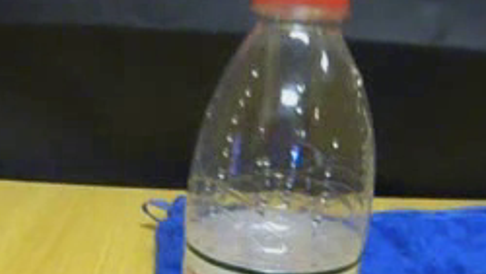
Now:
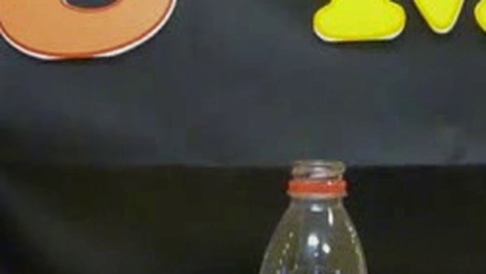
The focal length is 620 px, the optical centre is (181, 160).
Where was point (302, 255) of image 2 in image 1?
[271, 115]
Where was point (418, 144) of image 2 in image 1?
[394, 22]
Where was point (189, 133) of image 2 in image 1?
out of view
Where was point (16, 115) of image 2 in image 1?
out of view
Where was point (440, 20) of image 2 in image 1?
out of view
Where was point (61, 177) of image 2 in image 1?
out of view
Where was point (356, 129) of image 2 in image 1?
out of view
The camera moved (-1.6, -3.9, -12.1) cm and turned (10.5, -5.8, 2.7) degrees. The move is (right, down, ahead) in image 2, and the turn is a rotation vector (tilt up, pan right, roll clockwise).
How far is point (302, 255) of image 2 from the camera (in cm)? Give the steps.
Match in image 1: (271, 115)
Lens distortion: too large to triangulate
Estimated depth ≈ 28.5 cm
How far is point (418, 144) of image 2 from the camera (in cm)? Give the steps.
Match in image 1: (394, 22)
Lens distortion: too large to triangulate
Estimated depth ≈ 67.6 cm
